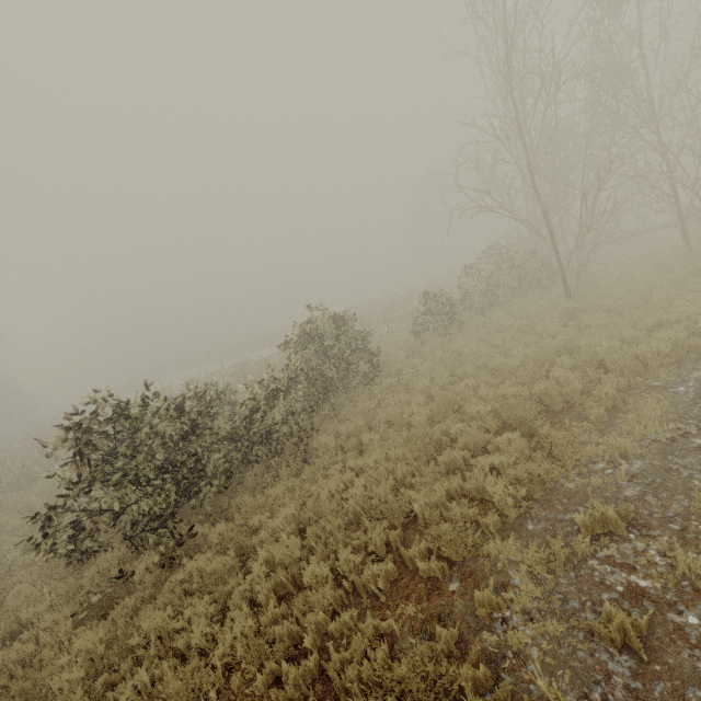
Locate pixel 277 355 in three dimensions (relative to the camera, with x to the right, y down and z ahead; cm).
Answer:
(-483, 33, 2327)

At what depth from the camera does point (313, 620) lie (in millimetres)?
4559

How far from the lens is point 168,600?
5434 millimetres

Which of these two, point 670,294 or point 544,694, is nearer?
point 544,694

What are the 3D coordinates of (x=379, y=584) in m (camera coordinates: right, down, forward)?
(0.39, 3.18, 4.77)

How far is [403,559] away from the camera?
5.32 m

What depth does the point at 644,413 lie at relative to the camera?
6.52 m

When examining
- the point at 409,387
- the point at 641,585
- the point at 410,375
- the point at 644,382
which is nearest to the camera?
the point at 641,585

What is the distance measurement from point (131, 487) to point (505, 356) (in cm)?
1025

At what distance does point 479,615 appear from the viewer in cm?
398

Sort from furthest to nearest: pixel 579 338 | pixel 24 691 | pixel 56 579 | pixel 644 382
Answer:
1. pixel 579 338
2. pixel 56 579
3. pixel 644 382
4. pixel 24 691

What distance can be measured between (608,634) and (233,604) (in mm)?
5120

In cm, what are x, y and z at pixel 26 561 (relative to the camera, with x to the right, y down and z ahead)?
(-853, 556, 924)

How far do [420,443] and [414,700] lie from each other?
4.42 m

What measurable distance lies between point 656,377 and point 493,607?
639 cm

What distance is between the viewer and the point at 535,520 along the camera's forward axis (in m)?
5.13

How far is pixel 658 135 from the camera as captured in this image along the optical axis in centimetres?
1288

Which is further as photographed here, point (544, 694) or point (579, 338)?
point (579, 338)

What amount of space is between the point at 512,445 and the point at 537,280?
1411 centimetres

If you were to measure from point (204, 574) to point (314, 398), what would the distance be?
6367mm

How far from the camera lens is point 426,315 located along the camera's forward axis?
52.1ft

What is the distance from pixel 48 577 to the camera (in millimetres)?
8031
